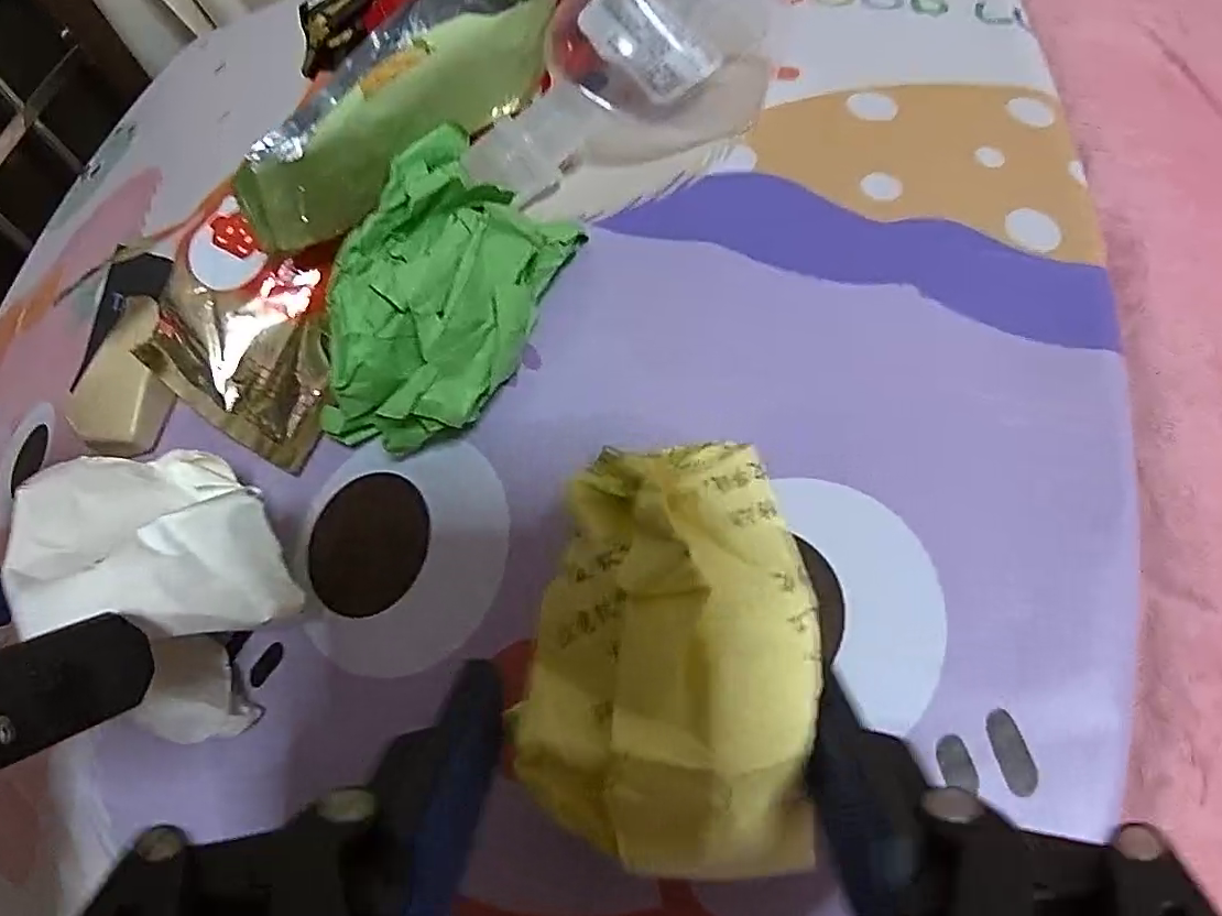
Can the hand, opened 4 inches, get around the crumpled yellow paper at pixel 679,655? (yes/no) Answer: Yes.
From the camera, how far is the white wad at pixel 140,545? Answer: About 11.1 centimeters.
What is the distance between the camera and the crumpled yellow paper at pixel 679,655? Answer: About 9.6 centimeters.
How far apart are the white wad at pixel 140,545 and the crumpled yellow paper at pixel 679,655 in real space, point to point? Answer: About 11.2 centimeters.
